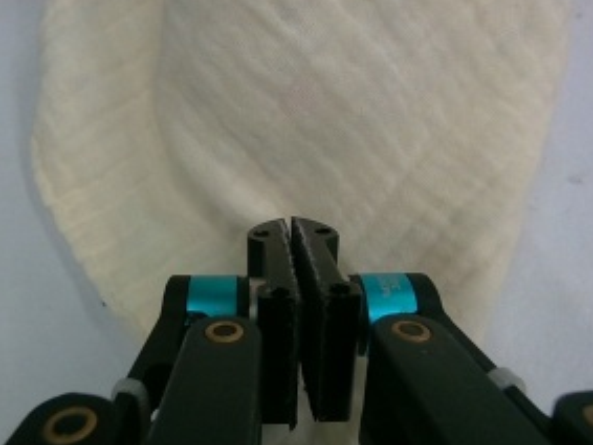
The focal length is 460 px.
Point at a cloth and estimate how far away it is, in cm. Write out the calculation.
Position in the image: (344, 110)
Opposite edges: (34, 164), (535, 164)
Span in pixels = 535 - 34 = 501 px
Actual span ~ 13.8 cm
Distance from the camera = focal length * actual span / span in pixels = 460 * 13.8 / 501 = 12.7 cm
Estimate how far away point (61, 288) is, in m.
0.115
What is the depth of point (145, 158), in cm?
12.7
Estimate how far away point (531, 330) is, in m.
0.106
